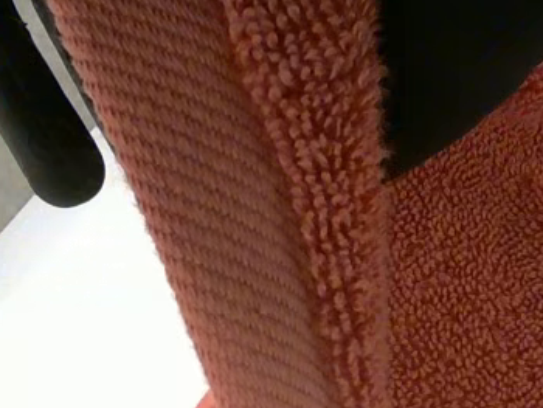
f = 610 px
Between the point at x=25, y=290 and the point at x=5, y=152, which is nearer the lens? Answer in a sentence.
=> Pretty sure it's the point at x=25, y=290.
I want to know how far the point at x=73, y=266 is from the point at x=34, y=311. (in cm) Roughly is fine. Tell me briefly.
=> 4 centimetres or so.
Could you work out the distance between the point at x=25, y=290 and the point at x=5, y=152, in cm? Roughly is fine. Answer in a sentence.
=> I get 20 centimetres.
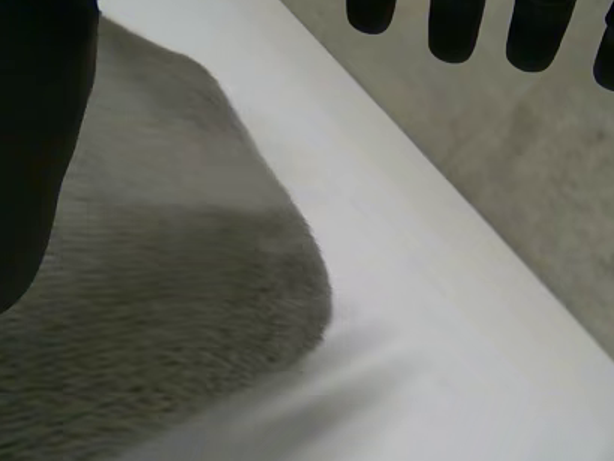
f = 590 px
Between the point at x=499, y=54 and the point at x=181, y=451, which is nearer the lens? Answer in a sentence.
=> Pretty sure it's the point at x=181, y=451.
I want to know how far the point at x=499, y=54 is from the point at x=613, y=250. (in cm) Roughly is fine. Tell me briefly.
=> 25 centimetres or so.
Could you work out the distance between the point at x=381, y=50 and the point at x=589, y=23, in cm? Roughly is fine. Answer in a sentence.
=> I get 25 centimetres.
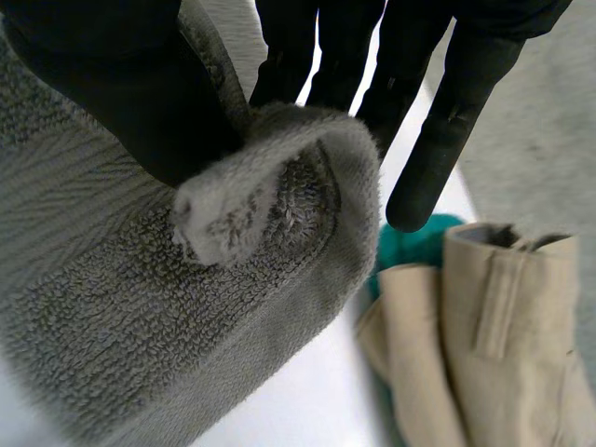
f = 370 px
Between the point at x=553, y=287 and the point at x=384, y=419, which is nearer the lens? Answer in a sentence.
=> Pretty sure it's the point at x=553, y=287.
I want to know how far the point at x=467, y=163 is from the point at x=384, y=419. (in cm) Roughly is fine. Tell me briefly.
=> 45 centimetres or so.
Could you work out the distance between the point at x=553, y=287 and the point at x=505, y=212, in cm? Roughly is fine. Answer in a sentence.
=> I get 45 centimetres.
